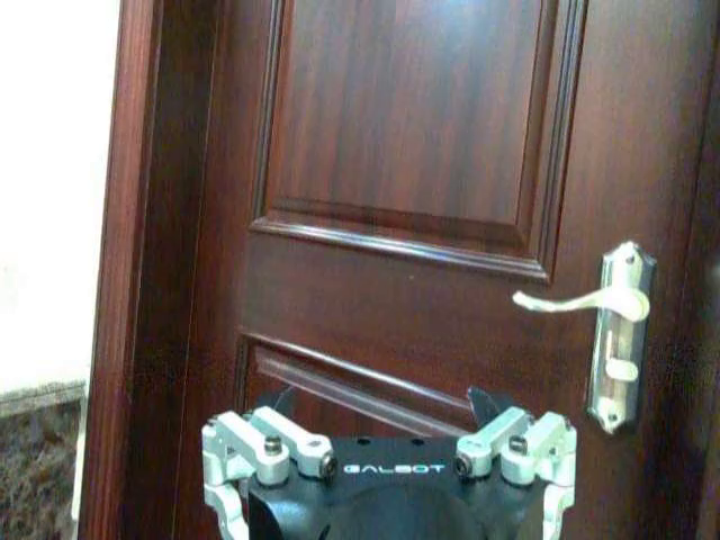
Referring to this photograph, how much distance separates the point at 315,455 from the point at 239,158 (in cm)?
54.9

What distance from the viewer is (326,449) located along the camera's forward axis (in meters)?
0.129

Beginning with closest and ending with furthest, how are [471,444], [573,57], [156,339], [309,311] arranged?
[471,444] → [573,57] → [309,311] → [156,339]

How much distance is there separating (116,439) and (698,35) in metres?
0.824

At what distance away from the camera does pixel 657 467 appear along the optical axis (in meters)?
0.353

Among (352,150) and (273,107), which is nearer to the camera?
(352,150)

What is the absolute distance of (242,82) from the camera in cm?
60.4

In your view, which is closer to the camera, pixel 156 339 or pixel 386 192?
pixel 386 192

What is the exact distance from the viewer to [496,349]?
0.429 m

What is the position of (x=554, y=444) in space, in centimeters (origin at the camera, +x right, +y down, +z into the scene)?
(7.7, 5.1, 14.7)

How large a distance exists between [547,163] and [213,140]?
52.2 cm

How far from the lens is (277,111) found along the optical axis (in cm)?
57.3

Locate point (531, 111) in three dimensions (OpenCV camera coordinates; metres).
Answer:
(0.193, -0.141, 0.418)

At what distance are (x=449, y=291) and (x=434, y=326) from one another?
0.125ft

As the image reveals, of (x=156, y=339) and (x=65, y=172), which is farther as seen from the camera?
(x=65, y=172)

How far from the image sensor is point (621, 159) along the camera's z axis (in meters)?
0.378

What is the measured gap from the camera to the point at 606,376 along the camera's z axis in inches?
14.64

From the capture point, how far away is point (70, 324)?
1.959ft

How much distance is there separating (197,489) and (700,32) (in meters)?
0.808

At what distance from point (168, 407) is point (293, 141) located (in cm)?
40.2

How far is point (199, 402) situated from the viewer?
0.631 metres

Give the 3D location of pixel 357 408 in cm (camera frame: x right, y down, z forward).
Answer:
(-0.9, 13.9, 50.6)

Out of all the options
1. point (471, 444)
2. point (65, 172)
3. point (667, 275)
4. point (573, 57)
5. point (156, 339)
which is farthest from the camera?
point (65, 172)
